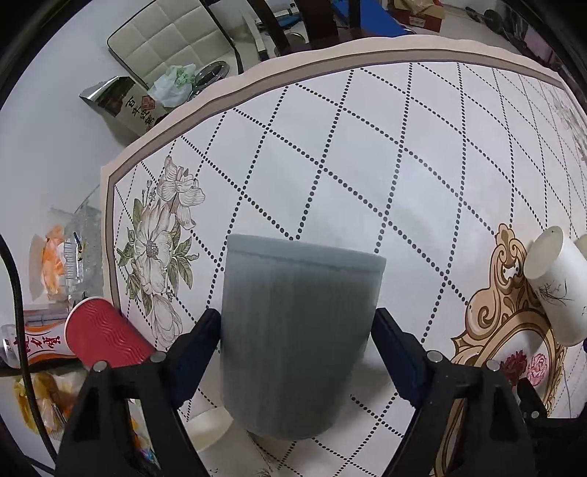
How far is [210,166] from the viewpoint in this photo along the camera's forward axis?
192 millimetres

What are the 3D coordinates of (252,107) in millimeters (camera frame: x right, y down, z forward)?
(-43, -138, 188)

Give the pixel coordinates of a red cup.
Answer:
(106, 338)

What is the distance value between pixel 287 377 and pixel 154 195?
22.7cm

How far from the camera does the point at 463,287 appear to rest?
0.435 feet

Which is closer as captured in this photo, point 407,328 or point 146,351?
point 407,328

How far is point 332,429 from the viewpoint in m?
0.146

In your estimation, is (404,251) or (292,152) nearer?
(404,251)

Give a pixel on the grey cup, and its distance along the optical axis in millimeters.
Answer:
[299,338], 85 millimeters

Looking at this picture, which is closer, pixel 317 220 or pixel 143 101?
pixel 317 220

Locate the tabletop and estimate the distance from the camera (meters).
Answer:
[367,154], 0.158 meters

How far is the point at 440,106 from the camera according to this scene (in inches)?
5.67

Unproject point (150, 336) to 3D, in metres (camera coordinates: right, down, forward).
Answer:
(-0.158, 0.096, 0.196)

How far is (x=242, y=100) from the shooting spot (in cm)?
19.2

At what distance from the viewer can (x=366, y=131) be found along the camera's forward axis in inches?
6.29

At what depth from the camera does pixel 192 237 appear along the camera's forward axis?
0.190 meters

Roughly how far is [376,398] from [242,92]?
1.025 ft

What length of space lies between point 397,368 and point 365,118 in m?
0.180

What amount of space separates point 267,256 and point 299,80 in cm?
19.5

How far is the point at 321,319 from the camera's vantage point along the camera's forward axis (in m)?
0.085
